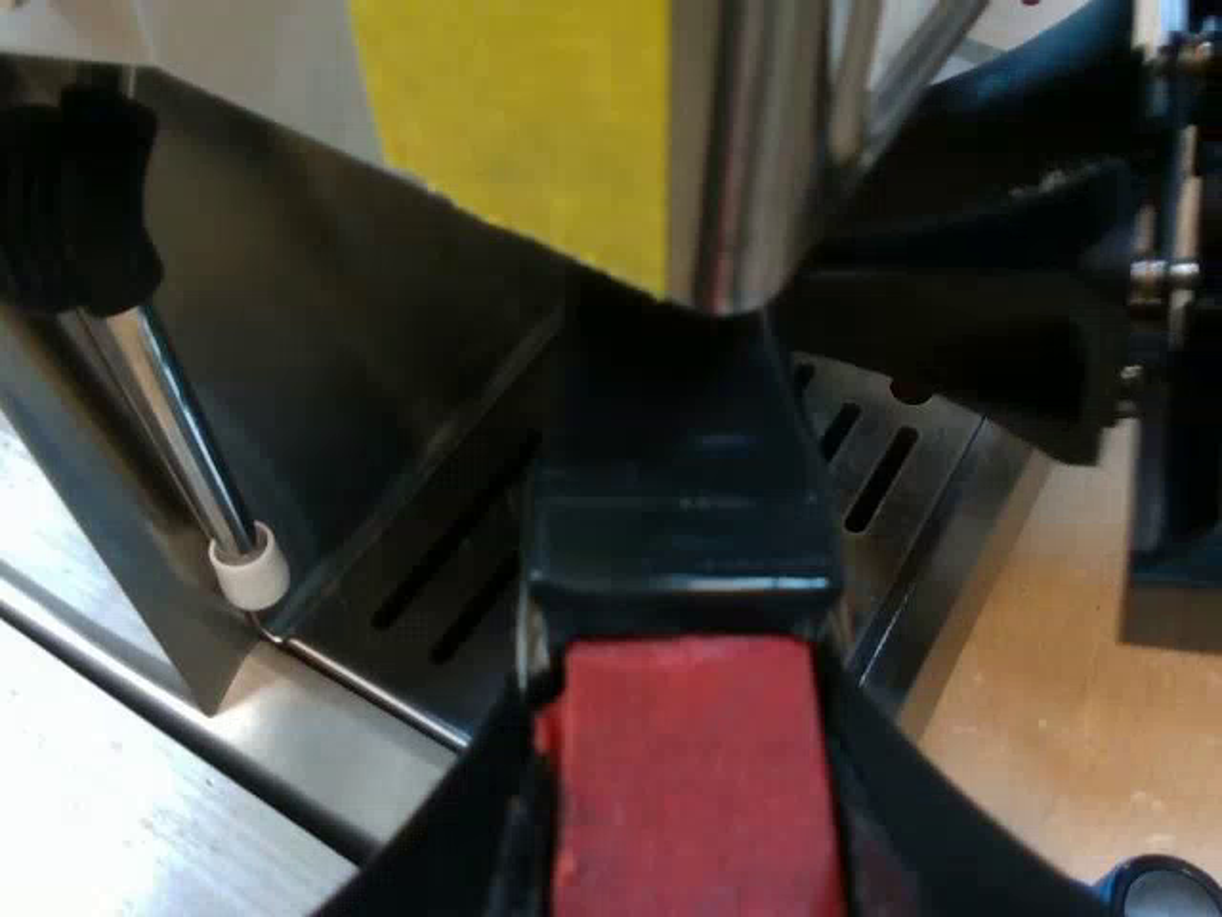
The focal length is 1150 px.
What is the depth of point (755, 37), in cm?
7.0
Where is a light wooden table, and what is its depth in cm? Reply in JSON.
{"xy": [1032, 709], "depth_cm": 31.3}
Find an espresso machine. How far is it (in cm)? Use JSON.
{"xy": [382, 383], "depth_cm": 25.6}
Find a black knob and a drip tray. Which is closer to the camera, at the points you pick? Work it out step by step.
Black knob: at (75, 191), depth ≈ 14.2 cm
Drip tray: at (898, 459), depth ≈ 29.6 cm
Depths: 14.2 < 29.6
Closer to the camera: black knob
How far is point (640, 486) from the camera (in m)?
0.096
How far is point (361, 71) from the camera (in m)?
0.087
